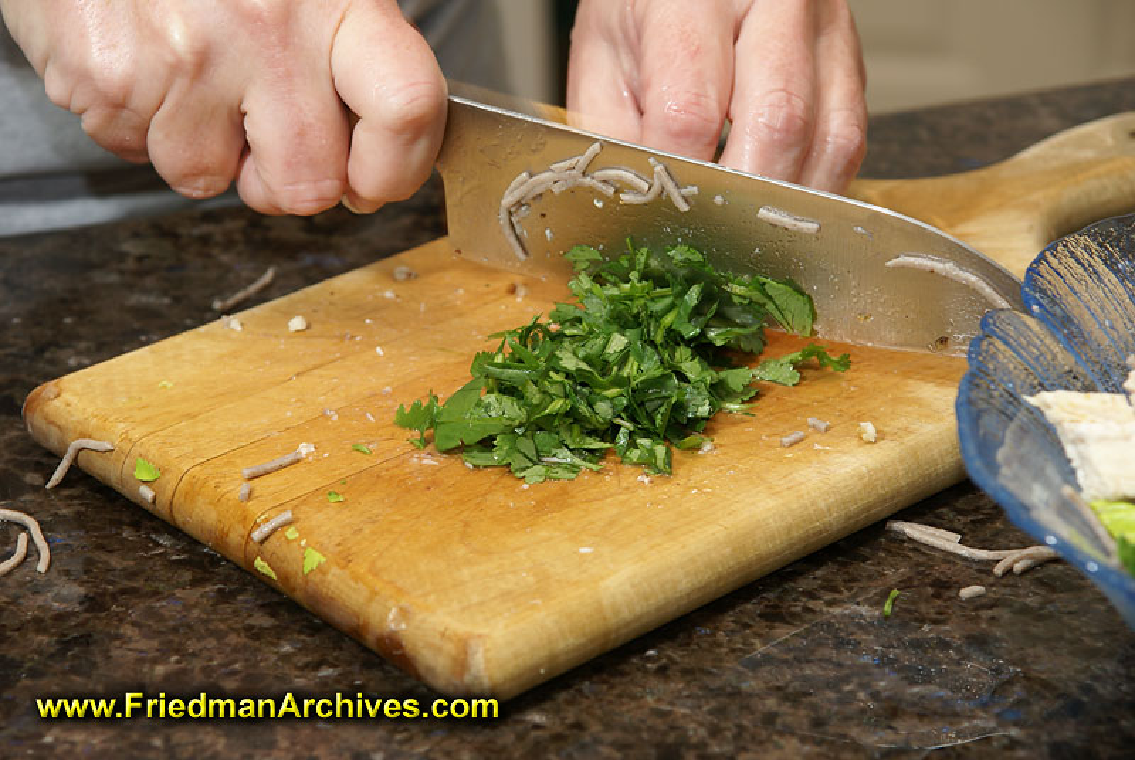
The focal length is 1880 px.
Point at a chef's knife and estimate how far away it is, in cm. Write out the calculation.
Pixel: (707, 211)
Edges: (439, 156), (1017, 305)
Apparent span = sqrt((1017 - 439)^2 + (305 - 156)^2) = 597 px
Physical span: about 19.2 cm
Depth = focal length * physical span / apparent span = 1880 * 19.2 / 597 = 60.5 cm
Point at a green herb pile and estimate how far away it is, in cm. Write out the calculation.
Pixel: (622, 369)
Edges: (413, 441), (809, 301)
Apparent span = sqrt((809 - 413)^2 + (441 - 301)^2) = 420 px
Physical span: about 12.7 cm
Depth = focal length * physical span / apparent span = 1880 * 12.7 / 420 = 56.8 cm
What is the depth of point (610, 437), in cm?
56.0
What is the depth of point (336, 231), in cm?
77.5
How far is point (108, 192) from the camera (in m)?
0.784
